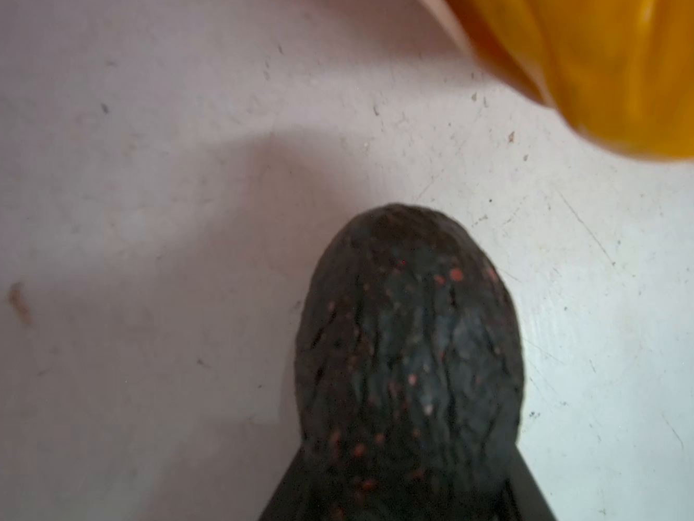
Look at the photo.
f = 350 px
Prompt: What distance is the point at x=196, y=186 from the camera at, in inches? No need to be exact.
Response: 4 in

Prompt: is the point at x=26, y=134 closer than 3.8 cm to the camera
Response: no

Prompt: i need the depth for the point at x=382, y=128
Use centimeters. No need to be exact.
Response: 11 cm

